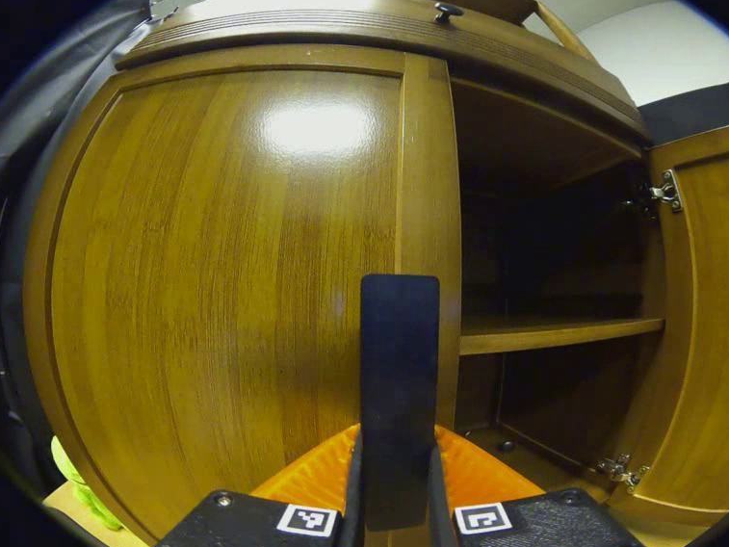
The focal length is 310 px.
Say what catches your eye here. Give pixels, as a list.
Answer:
- bare shelf (558, 329)

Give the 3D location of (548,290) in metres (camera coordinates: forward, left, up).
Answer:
(0.419, -0.287, -0.027)

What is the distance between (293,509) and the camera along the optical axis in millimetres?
59

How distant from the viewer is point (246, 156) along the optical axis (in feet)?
0.464

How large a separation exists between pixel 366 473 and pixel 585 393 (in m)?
0.396

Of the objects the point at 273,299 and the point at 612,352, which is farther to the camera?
the point at 612,352

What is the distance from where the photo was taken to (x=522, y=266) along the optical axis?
498 millimetres

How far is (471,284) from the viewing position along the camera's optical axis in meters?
0.556

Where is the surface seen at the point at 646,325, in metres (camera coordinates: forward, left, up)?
(0.193, -0.262, -0.051)

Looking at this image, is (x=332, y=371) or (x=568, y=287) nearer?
(x=332, y=371)

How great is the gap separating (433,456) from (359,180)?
0.145 metres

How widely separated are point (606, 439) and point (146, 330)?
0.497m

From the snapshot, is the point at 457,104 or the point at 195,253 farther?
the point at 457,104

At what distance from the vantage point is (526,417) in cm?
44.7

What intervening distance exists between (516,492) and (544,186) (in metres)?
0.470

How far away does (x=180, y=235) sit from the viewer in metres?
0.132

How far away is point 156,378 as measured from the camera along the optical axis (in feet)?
0.397

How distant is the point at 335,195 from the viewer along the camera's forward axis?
0.481 feet
